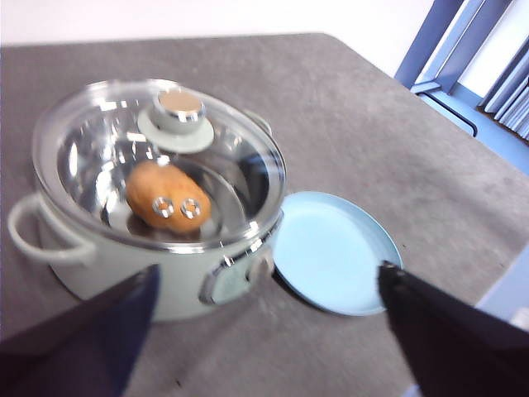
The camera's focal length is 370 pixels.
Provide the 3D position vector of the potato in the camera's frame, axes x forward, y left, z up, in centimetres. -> [39.1, 12.4, 1.8]
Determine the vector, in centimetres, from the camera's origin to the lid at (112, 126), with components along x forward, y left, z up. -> [41.7, 17.5, 8.1]
